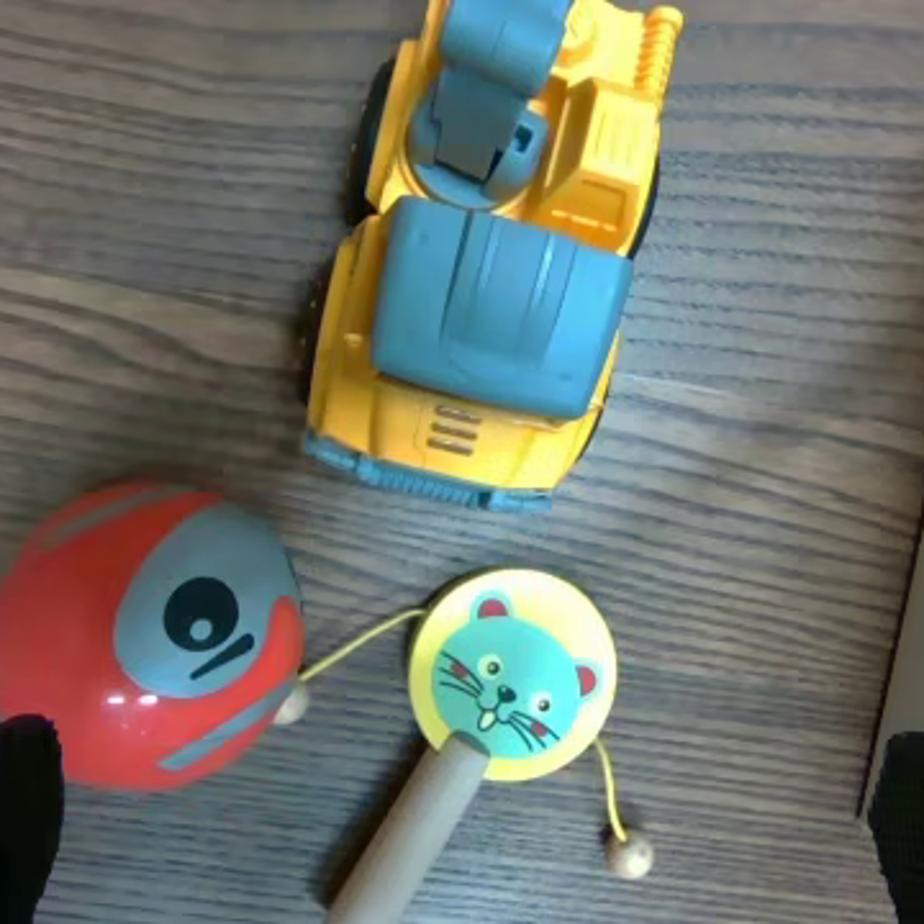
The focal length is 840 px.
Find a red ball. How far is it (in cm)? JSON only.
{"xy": [142, 627], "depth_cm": 13.9}
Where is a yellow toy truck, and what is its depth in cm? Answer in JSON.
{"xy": [483, 129], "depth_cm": 13.5}
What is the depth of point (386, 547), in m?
0.202
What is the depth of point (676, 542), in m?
0.212
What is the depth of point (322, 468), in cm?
19.9
